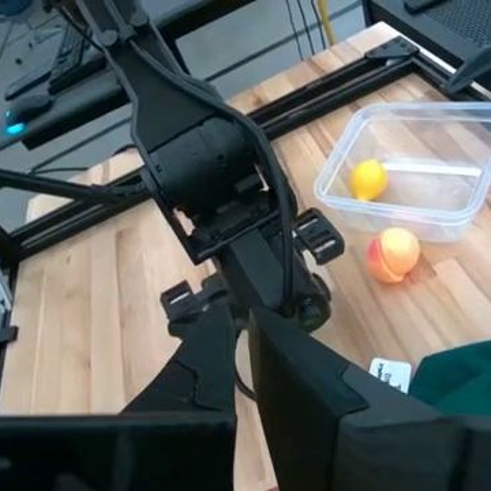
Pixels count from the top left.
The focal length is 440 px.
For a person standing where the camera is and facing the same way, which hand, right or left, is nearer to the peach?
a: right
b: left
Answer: a: right
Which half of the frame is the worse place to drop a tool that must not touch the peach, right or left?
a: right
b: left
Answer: a: right
